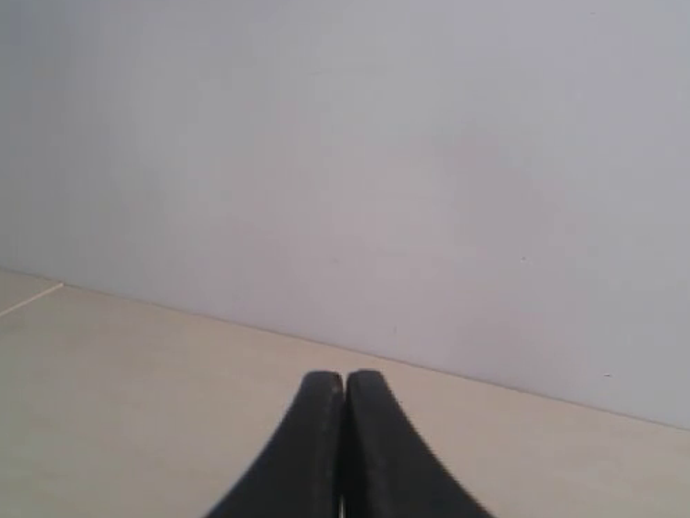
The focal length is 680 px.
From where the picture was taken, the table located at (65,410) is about 70.6 cm away.
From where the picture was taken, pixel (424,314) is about 75.3 cm away.
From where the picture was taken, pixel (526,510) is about 60.2 cm away.
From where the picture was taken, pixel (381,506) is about 7.8 cm away.
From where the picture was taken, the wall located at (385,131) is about 67.1 cm away.
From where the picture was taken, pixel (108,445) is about 65.7 cm away.
